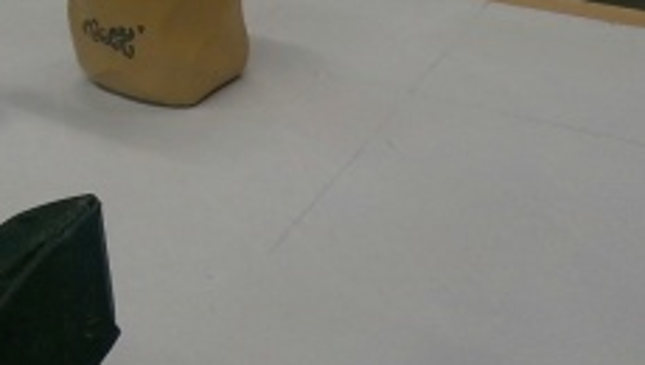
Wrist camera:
[request] What's the depth to the spot at pixel 573,355 in centimetres? Tell me briefly.
[reply] Roughly 17.1 cm from the viewpoint.
[request] Tell me if the spot at pixel 545,296 is nearer to the camera than 40 cm. (Y/N)
[reply] Y.
[request] How far away does the spot at pixel 194,293 sit from the point where this was shot in centimetres? Tell me briefly.
[reply] Close to 19.2 cm.
